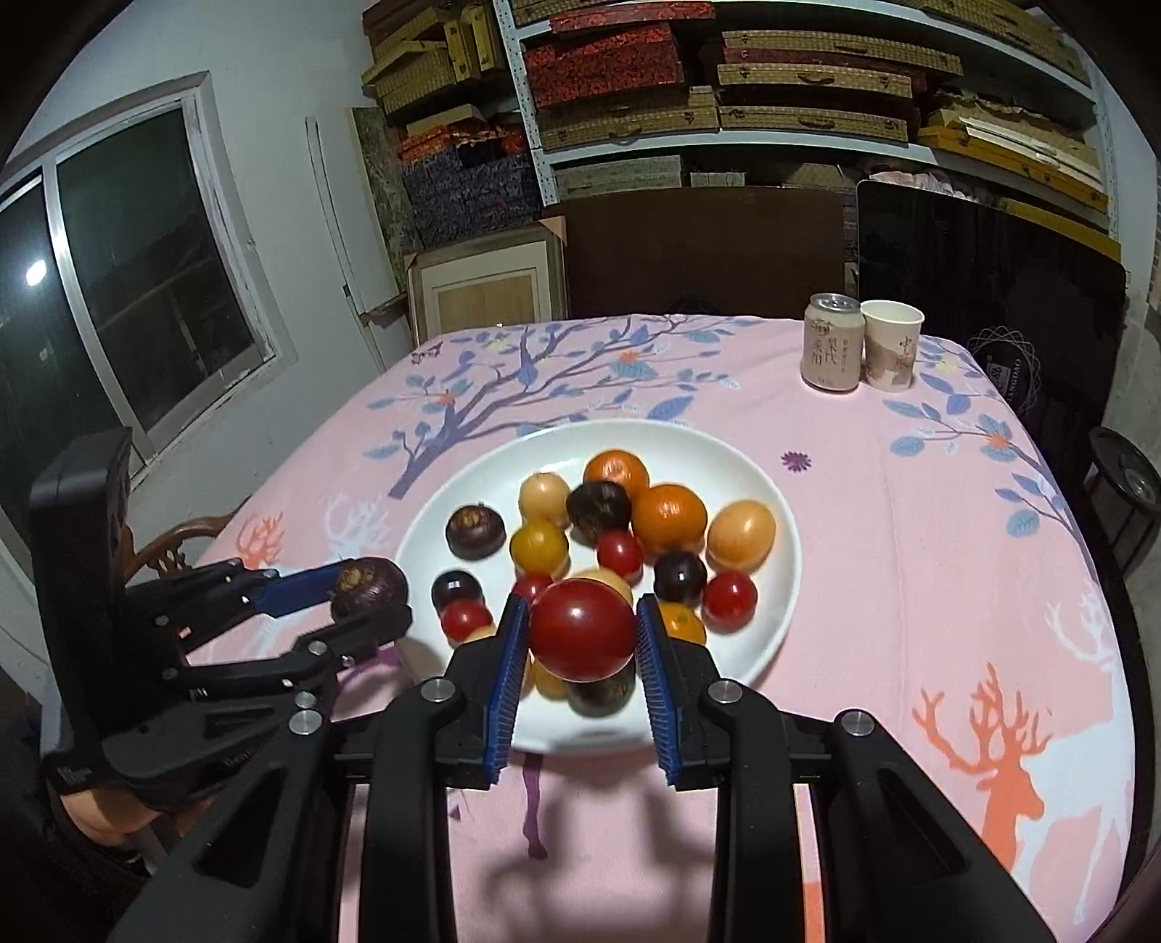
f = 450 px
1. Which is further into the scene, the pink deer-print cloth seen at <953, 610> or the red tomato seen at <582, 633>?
The pink deer-print cloth.
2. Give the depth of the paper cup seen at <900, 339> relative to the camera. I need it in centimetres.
Around 33.6 cm.
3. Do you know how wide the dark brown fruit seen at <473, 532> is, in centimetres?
Around 4.2 cm.
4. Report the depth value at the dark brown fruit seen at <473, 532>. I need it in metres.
Around 0.300 m.
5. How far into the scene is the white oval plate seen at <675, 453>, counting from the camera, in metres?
Around 0.334 m.
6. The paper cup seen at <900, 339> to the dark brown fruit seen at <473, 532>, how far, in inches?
Around 16.7 in.
